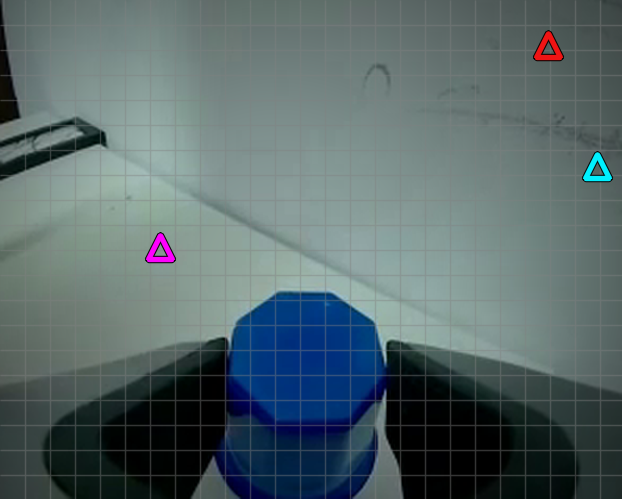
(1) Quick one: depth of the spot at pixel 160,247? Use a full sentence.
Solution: The estimated depth of the spot at pixel 160,247 from the camera is 9.3 inches.
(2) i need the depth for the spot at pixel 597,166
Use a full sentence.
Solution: The depth of the spot at pixel 597,166 is 4.4 inches.
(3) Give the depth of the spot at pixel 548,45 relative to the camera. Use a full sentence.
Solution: The picture puts the spot at pixel 548,45 at a depth of 3.9 inches.
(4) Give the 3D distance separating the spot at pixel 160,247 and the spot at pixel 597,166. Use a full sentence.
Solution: A straight line from the spot at pixel 160,247 to the spot at pixel 597,166 would be 10.9 inches long.
